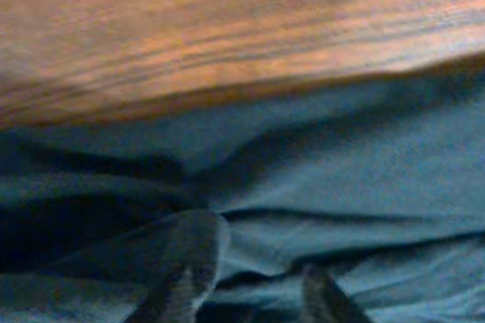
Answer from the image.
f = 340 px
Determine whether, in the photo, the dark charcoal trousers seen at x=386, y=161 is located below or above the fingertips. The dark charcoal trousers seen at x=386, y=161 appears above the fingertips in the photo.
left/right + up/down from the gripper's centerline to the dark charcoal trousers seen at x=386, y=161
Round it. Adjust 6 centimeters right and 0 centimeters up.
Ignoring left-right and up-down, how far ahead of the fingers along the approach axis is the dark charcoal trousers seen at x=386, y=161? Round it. About 7 centimeters along the axis.
